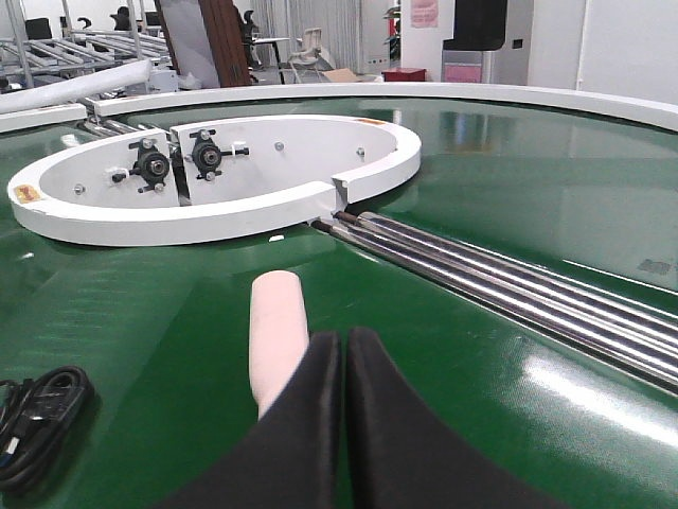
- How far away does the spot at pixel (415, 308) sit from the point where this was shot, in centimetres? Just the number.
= 46.3
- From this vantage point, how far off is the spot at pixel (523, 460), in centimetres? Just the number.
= 30.4
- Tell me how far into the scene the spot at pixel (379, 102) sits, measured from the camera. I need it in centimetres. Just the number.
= 150.7
